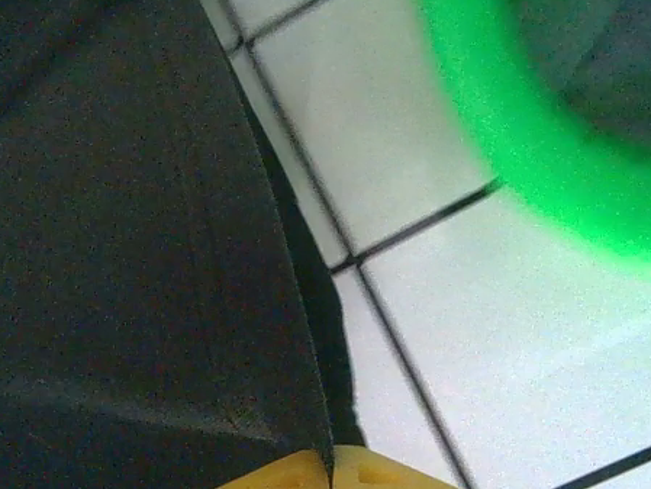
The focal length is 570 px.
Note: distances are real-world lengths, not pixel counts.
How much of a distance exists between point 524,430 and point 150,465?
13.5 cm

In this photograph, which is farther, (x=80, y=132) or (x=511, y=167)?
(x=80, y=132)

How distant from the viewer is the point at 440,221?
205 millimetres

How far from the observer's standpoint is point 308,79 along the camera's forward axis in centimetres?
22.4

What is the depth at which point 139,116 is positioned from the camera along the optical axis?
8.98 inches

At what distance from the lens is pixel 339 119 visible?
0.717ft

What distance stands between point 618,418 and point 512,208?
7.7 cm

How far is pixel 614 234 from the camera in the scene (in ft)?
0.338

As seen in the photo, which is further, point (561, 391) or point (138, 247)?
point (138, 247)

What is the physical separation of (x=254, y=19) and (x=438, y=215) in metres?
0.109

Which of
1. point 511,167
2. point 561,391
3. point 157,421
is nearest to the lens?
point 511,167

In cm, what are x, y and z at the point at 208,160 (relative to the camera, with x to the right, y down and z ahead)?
(-4.5, -3.2, 22.0)

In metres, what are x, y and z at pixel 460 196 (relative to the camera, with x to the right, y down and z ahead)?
(0.048, -0.017, 0.204)

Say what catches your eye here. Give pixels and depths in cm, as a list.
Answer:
- black t-shirt (58,205): 23.2 cm

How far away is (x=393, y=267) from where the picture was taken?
20.5cm

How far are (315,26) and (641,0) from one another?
113 millimetres

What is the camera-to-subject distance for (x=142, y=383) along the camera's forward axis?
8.44 inches

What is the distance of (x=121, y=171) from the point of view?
0.227m
